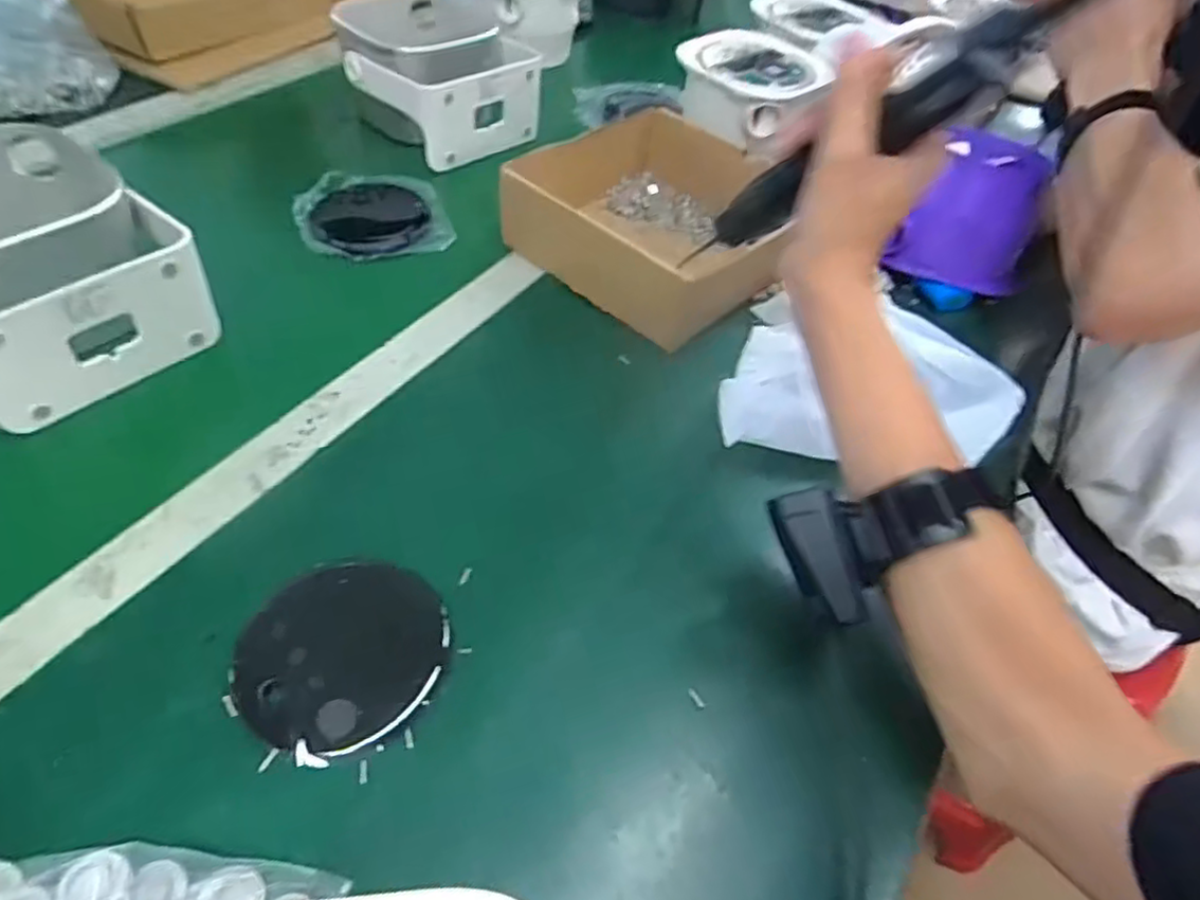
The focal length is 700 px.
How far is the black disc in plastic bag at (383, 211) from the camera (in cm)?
63.3
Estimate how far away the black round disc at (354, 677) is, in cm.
35.9
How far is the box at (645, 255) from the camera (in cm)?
60.0
